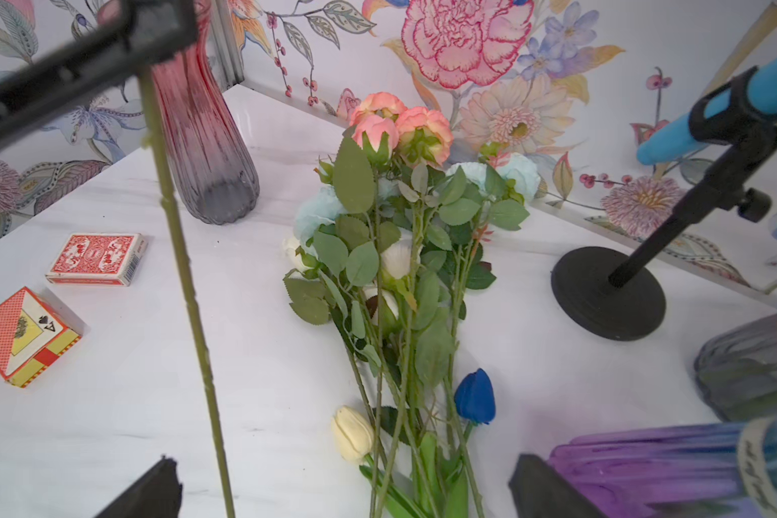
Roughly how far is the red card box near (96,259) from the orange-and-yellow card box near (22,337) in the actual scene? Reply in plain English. Close to 10.5 cm.
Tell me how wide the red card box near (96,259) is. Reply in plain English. Approximately 6.7 cm.
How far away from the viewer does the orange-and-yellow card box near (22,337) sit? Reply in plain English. The depth is 35.2 cm.
